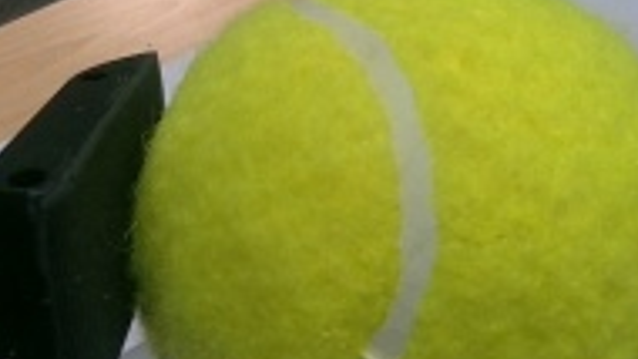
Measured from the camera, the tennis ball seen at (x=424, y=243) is 7.2cm away.
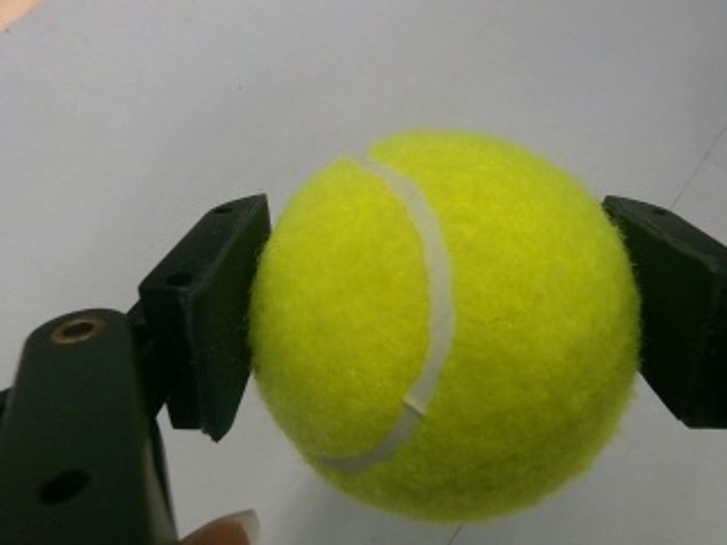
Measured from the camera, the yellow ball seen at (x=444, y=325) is 7.2cm away.
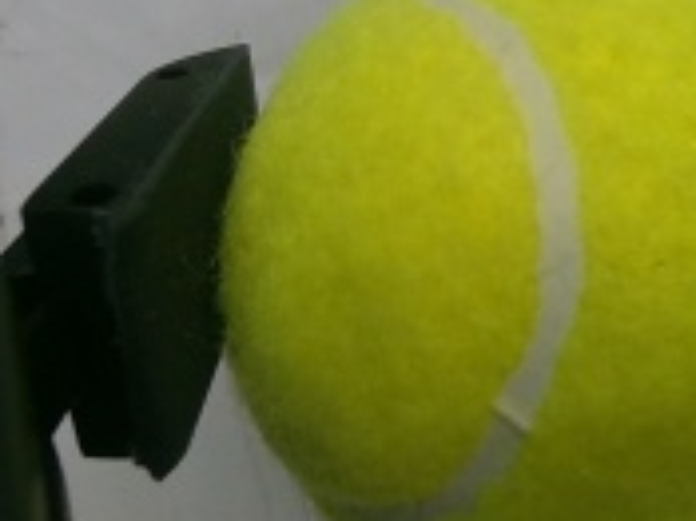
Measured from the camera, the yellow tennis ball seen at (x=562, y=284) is 7.0cm away.
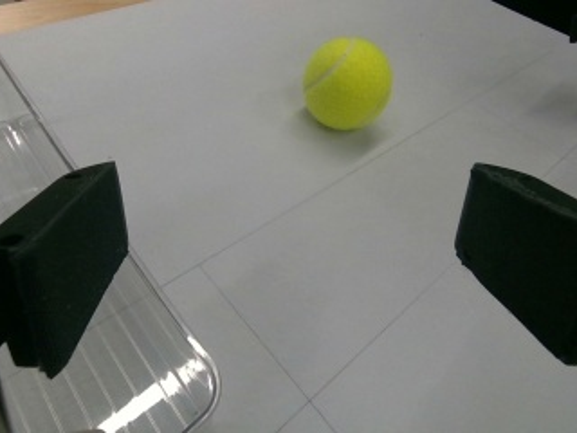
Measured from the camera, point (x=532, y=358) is 22.2cm away.
